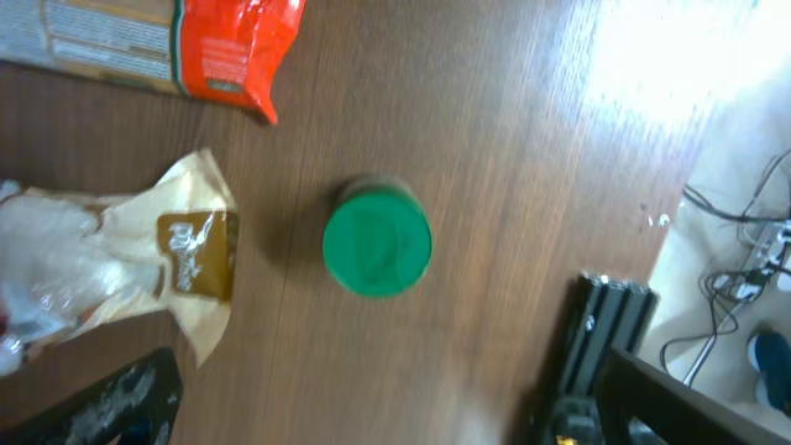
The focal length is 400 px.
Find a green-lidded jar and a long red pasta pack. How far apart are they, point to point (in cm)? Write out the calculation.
Green-lidded jar: pixel (376, 241), depth ≈ 24.1 cm
Long red pasta pack: pixel (186, 50), depth ≈ 25.6 cm
Offset in the image plane ≈ 17.3 cm
Depth offset = 25.6 − 24.1 = 1.5 cm
Distance = √(offset in the image plane² + depth offset²) = √(17.3² + 1.5²) = 17.4 cm
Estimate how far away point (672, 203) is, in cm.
32.8
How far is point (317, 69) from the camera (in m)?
0.29
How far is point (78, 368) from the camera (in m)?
0.35
